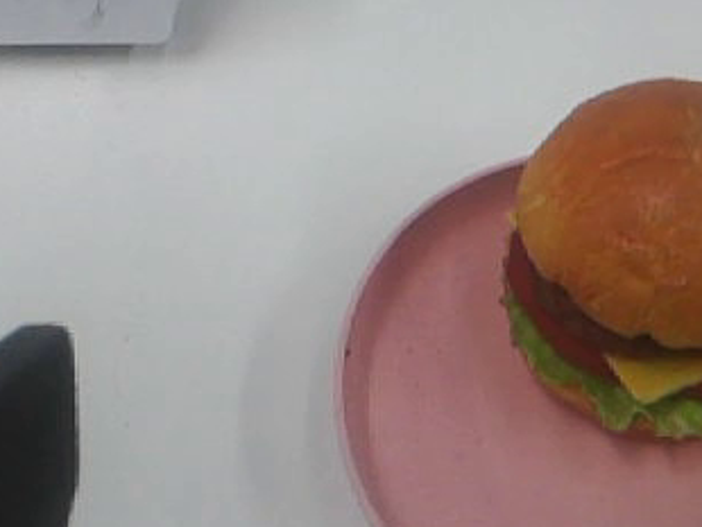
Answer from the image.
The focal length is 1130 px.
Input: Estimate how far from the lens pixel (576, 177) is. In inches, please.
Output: 14 in from the camera.
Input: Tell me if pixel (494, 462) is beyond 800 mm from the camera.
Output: No
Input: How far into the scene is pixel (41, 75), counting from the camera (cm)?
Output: It's 52 cm away.
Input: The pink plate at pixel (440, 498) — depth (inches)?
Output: The depth is 15 in.
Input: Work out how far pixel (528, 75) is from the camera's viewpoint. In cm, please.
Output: Roughly 52 cm from the viewpoint.
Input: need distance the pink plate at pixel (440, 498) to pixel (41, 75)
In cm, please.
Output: Somewhere around 27 cm.
